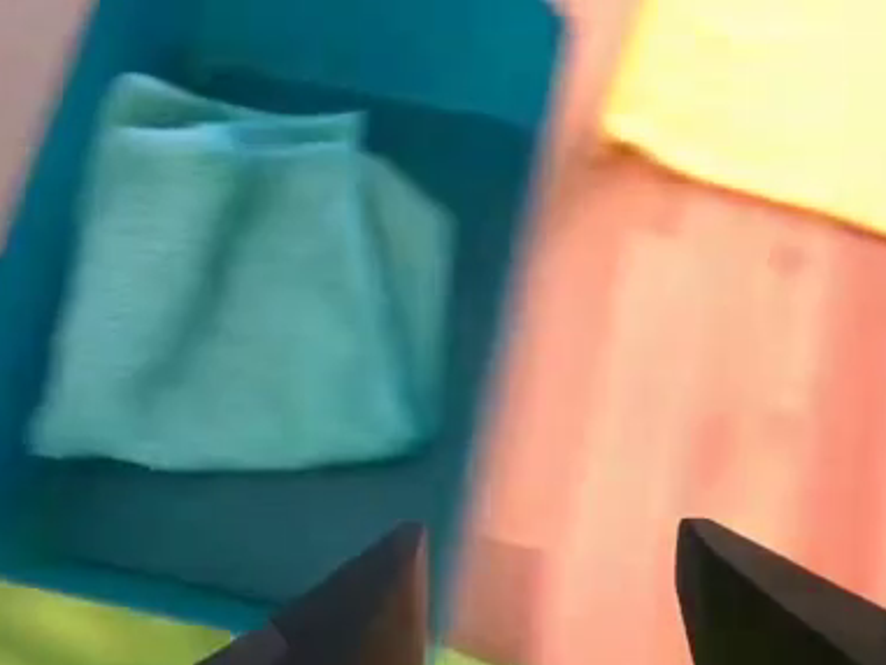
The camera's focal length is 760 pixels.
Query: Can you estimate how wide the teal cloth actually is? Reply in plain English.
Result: Maybe 0.145m.
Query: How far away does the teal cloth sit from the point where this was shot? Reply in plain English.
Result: About 0.302m from the camera.
